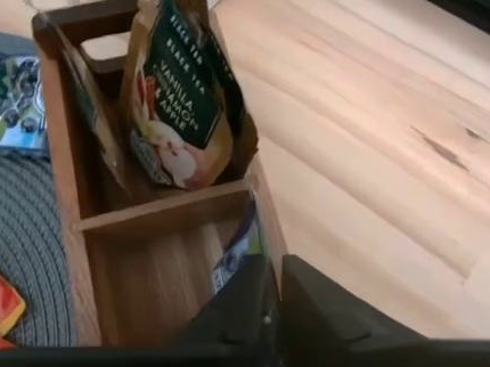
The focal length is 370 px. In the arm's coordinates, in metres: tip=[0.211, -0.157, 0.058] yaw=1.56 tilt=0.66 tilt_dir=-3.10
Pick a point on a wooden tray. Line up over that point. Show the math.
Wooden tray: at (144, 246)
Where the gripper would land: (268, 289)
Gap right in the image: about -0.058 m
Gap up in the image: about 0.018 m
Image right, in the arm's axes = (cos(yaw), sin(yaw)) = (cos(1.56), sin(1.56)) = (0.011, 1.000)
Image up, in the arm's axes = (-sin(yaw), cos(yaw)) = (-1.000, 0.011)
Move = gap right * image right + gap up * image up = -0.058 * (0.011, 1.000) + 0.018 * (-1.000, 0.011) = (-0.019, -0.058) m
Target = tip + move = (0.211, -0.157) + (-0.019, -0.058) = (0.192, -0.215) m
Length of the move = sqrt((-0.019)^2 + (-0.058)^2) = 0.061 m
Lined up before the move (within 0.02 m)? 0.061 >= 0.02, so no
